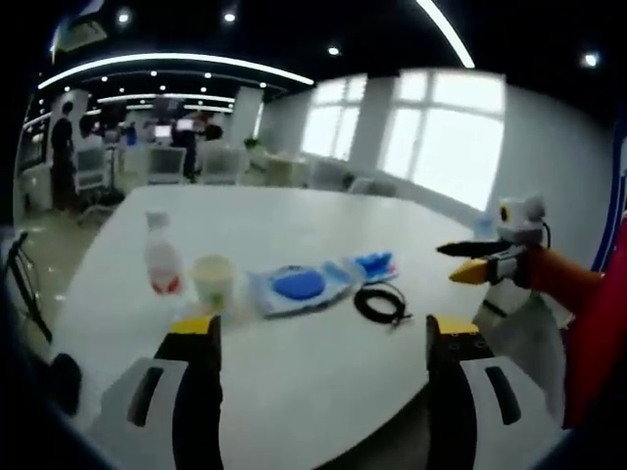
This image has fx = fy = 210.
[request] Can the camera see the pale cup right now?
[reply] Yes
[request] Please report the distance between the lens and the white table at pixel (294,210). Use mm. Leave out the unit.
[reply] 885
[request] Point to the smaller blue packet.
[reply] (375,264)
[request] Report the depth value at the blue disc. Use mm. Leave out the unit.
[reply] 396
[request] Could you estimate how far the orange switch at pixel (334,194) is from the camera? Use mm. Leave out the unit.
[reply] Not in frame
